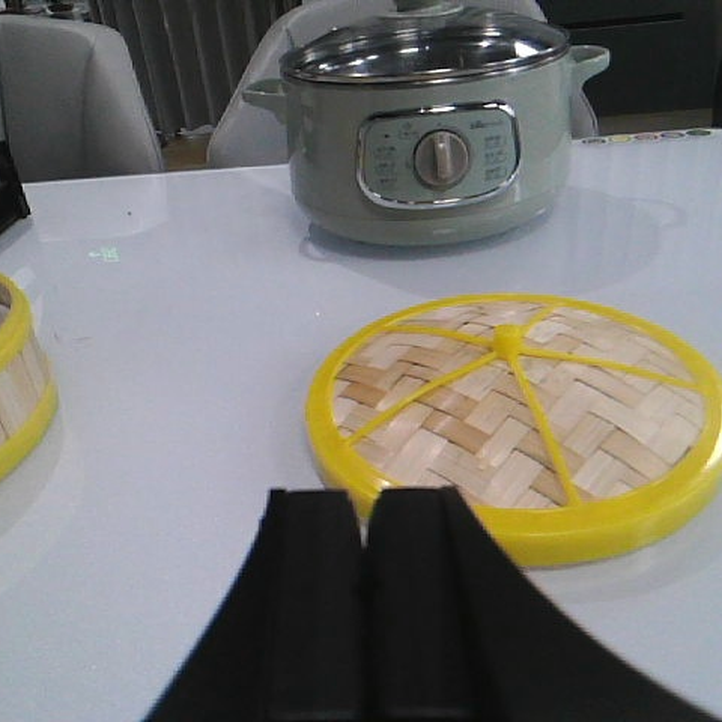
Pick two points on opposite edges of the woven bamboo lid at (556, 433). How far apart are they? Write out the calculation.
Real size ≈ 21.3 cm
Endpoints: (325, 361), (717, 483)
Size in pixels = √((717 - 325)² + (483 - 361)²) = 411 px
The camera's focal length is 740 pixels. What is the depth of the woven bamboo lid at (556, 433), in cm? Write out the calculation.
Depth = focal length · real size / size in pixels = 740 · 21.3 / 411 = 38.4 cm
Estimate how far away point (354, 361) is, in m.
0.431
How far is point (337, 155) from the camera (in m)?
0.567
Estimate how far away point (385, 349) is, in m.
0.430
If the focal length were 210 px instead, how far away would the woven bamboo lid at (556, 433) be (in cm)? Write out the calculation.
Depth = focal length · real size / size in pixels = 210 · 21.3 / 411 = 10.9 cm
